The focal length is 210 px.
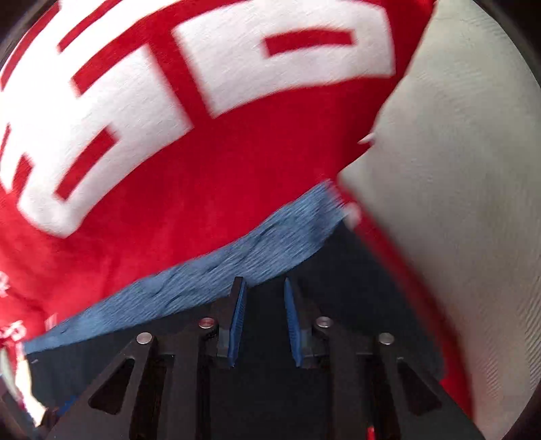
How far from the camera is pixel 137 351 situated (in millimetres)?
62

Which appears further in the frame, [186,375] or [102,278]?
[102,278]

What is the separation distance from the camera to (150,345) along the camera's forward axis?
66 millimetres

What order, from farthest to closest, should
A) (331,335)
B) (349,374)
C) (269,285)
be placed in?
(269,285), (331,335), (349,374)

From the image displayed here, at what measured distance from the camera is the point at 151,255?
0.515 feet

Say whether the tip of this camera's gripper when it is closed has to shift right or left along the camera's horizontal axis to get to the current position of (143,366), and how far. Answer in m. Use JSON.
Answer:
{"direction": "left", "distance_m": 0.046}

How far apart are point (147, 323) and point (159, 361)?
105 millimetres

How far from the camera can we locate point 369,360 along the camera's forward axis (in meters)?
0.064

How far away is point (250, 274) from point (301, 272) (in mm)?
36

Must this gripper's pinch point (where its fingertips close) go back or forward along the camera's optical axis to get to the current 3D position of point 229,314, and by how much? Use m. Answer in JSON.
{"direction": "back", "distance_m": 0.036}

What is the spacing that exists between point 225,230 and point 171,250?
4.7cm

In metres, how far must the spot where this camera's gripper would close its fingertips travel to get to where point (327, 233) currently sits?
0.060

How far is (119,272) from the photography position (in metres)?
0.160

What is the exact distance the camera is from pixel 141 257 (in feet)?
0.518

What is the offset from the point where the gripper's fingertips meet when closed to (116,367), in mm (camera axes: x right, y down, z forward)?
(-59, 17, -77)

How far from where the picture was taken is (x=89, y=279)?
16.3 cm

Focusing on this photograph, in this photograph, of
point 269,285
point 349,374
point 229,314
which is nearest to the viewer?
point 349,374

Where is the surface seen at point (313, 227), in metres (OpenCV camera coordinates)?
(0.036, -0.003, 0.148)

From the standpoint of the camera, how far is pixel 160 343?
0.072m

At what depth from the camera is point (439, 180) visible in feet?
0.351

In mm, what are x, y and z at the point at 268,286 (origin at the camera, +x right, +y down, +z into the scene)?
(3, 39, 141)

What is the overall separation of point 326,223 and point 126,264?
0.176 metres

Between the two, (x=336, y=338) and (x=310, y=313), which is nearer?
(x=336, y=338)

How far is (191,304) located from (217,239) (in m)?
0.054

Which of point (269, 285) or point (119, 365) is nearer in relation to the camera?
point (119, 365)

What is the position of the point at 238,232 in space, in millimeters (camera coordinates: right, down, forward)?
(-19, 1, 156)
